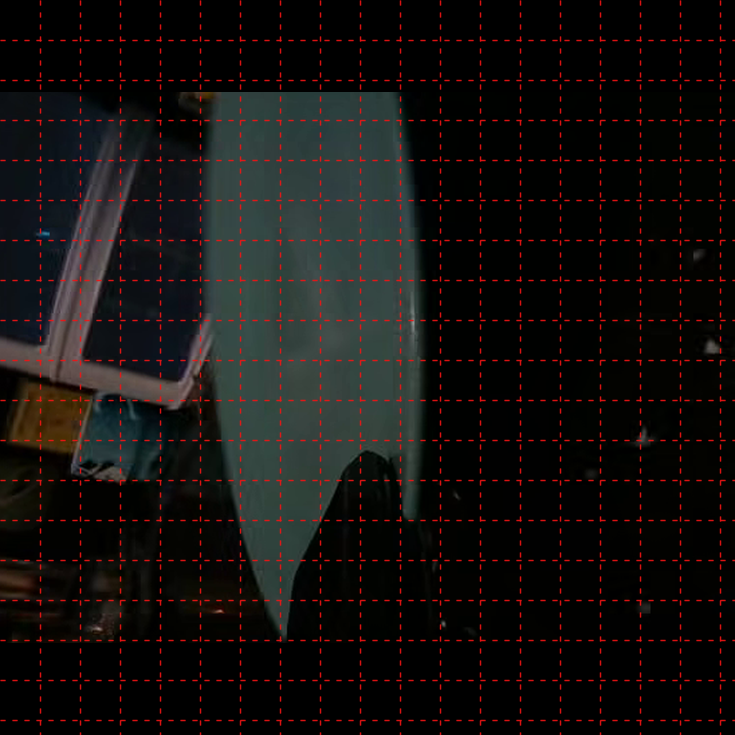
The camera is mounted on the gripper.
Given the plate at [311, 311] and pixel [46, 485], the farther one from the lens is pixel [46, 485].
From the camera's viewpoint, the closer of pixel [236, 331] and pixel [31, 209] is pixel [236, 331].
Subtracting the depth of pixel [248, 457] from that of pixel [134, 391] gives 23 centimetres.
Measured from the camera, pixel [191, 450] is 43 centimetres away.
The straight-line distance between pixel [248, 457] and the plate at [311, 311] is 7 centimetres.
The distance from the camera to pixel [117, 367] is 42 centimetres.
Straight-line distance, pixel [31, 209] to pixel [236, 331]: 25 centimetres.
